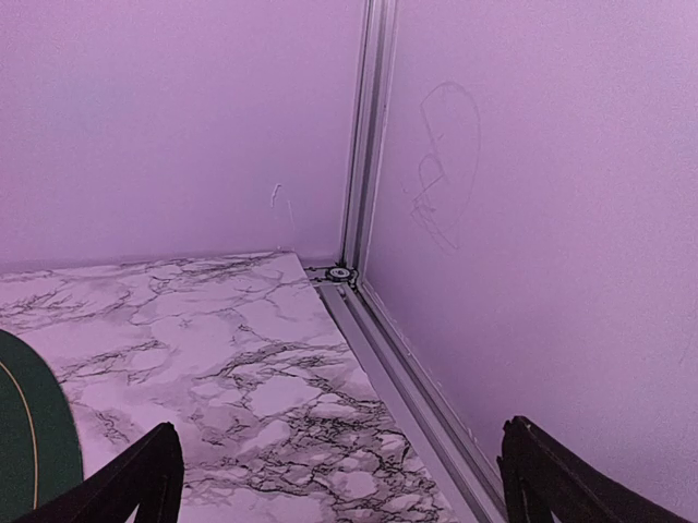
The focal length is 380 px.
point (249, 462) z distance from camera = 8.8 inches
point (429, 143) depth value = 14.0 inches
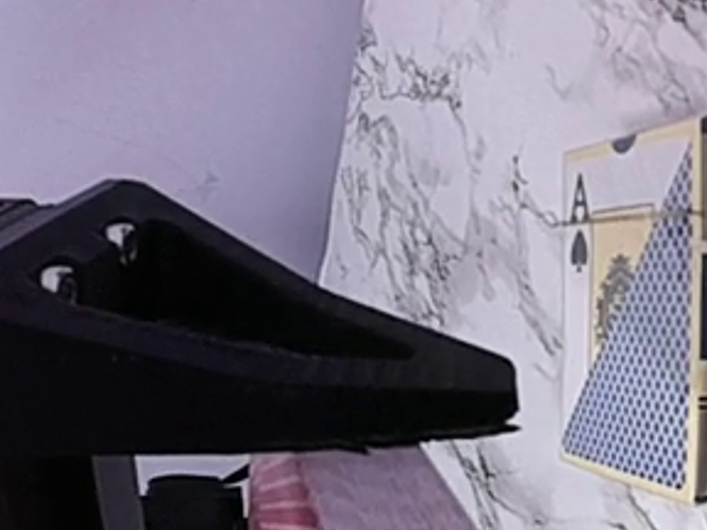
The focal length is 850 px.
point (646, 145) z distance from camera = 7.9 inches
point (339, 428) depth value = 4.1 inches
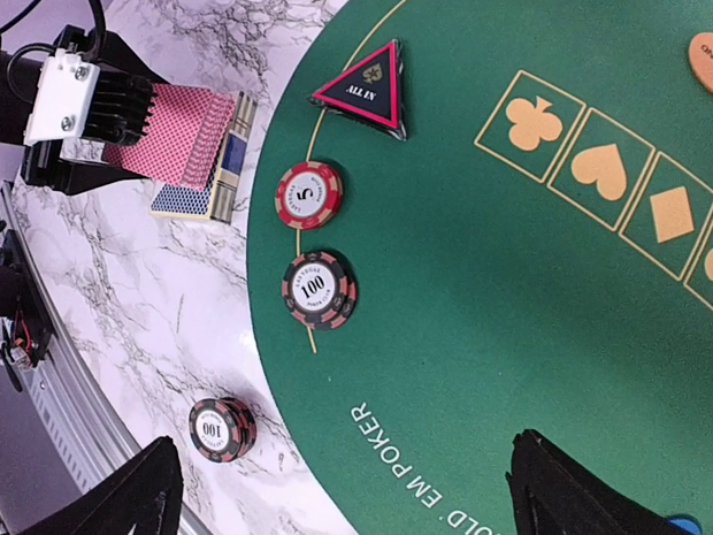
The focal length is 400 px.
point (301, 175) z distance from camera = 8.8 inches
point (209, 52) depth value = 11.2 inches
